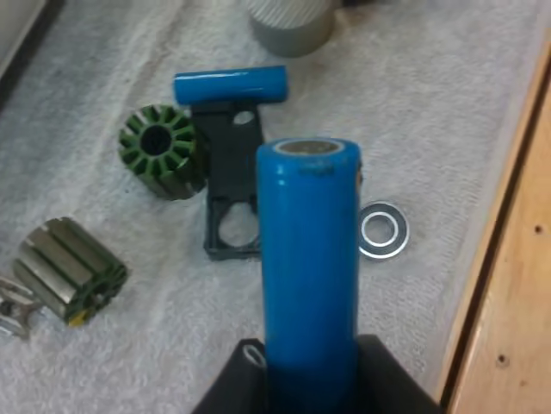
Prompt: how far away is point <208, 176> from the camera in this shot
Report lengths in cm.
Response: 28.6 cm.

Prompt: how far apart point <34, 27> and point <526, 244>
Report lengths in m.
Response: 0.320 m.

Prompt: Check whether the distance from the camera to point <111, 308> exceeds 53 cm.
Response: No.

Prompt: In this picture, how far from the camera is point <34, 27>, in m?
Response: 0.336 m.

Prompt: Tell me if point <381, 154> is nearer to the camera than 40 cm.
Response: Yes.

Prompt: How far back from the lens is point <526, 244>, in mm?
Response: 272 mm.

